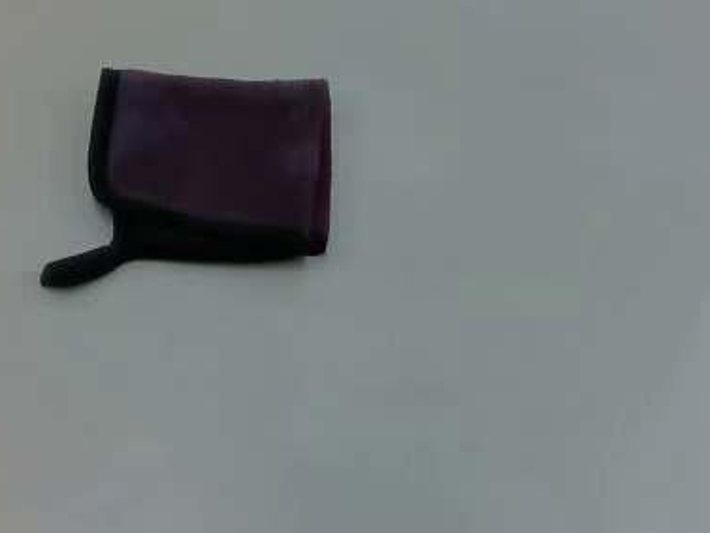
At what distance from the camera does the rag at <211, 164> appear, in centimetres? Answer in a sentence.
Seen from the camera, the rag at <211, 164> lies at a depth of 57.6 cm.

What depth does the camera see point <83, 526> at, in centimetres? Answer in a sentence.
Along the camera's viewing axis, point <83, 526> is 48.0 cm out.

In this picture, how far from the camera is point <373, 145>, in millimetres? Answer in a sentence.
The z-distance from the camera to point <373, 145> is 609 mm.

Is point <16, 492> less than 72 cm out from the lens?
yes

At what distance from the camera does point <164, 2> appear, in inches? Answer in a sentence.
Looking through the camera, point <164, 2> is about 25.8 in away.

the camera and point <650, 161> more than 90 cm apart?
no

